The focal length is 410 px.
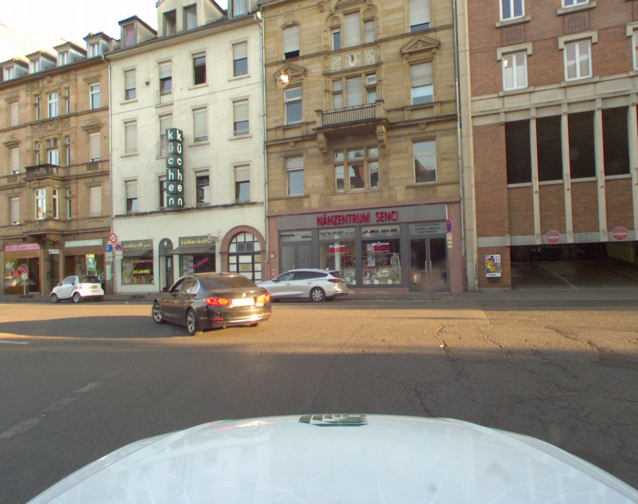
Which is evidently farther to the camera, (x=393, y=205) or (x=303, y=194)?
(x=303, y=194)

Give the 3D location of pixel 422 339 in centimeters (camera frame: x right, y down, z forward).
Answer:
(194, 161, 764)

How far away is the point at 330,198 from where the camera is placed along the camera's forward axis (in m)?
22.5

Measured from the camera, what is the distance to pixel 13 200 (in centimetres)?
3204

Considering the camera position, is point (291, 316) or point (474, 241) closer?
point (291, 316)

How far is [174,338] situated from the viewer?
9.39 metres

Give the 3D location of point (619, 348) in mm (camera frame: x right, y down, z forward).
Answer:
(4695, 1496, 6349)

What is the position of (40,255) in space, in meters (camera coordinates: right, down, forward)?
(-20.17, 0.28, 30.36)

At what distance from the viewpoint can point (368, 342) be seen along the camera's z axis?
7.59 meters

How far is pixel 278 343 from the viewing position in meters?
8.02

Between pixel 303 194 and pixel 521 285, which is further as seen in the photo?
pixel 303 194

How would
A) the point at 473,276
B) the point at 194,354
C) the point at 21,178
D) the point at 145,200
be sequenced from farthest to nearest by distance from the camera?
the point at 21,178
the point at 145,200
the point at 473,276
the point at 194,354

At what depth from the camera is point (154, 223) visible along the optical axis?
26.8 metres

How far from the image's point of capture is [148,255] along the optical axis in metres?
29.7

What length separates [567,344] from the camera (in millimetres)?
6776

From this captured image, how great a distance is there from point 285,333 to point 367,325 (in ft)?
6.34

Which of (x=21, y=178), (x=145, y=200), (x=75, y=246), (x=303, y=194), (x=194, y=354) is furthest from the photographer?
(x=21, y=178)

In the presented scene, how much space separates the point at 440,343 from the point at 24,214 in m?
34.1

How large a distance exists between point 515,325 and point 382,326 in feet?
9.45

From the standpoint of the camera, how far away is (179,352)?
777 centimetres

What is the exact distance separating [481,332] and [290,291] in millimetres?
11214

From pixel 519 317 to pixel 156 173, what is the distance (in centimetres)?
2358

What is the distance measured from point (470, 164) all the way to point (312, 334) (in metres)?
14.6
